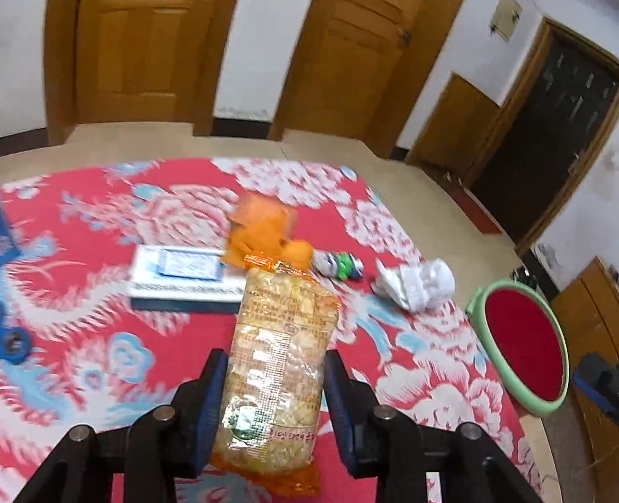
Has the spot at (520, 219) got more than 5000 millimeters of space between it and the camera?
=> no
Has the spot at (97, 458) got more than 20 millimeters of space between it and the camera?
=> yes
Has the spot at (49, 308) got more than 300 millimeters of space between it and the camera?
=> no
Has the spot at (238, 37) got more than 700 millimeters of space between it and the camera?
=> yes
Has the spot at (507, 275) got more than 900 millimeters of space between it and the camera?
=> yes
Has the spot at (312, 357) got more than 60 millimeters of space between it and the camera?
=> yes
